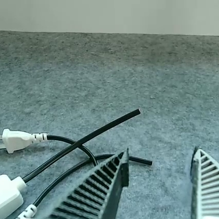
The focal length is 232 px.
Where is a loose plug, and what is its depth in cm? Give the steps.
Location: (18, 139)
Opposite edges: (16, 150), (18, 130)
Size in pixels = √((18 − 16)² + (150 − 130)²) = 20 px
True size ≈ 2.0 cm
Distance = focal length × true size ÷ size in pixels = 232 × 2.0 ÷ 20 = 23.2 cm
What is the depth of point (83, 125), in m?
0.269
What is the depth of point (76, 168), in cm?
22.4
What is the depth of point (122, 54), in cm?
38.7
